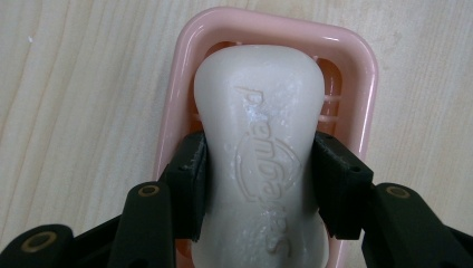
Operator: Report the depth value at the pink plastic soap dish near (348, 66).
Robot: About 0.103 m
